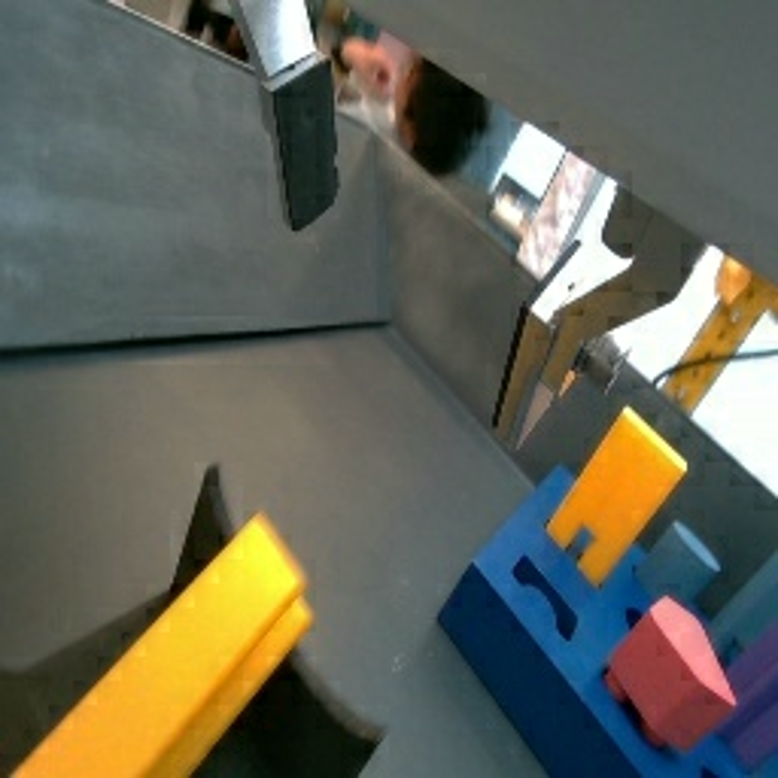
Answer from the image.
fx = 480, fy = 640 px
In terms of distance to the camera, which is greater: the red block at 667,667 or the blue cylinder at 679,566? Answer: the blue cylinder
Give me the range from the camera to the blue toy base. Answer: 12.3 in
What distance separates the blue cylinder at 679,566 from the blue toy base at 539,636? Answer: 7.1 in
